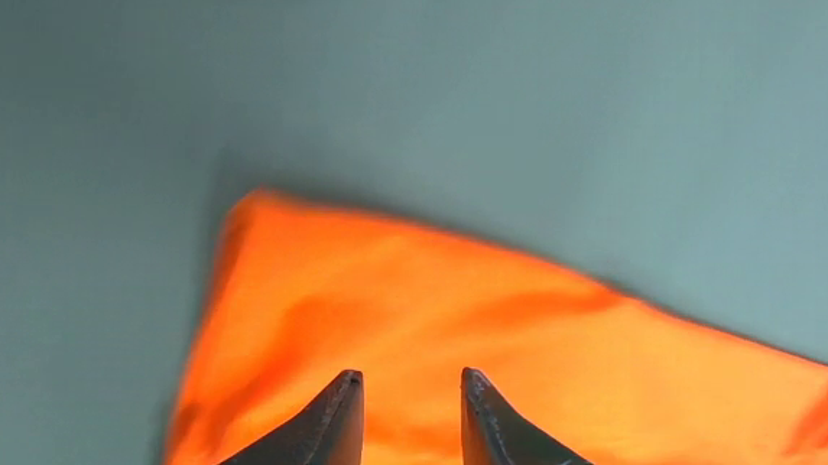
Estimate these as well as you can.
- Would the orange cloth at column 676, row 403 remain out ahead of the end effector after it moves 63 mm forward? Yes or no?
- yes
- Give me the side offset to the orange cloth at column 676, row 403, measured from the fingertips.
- right 169 mm
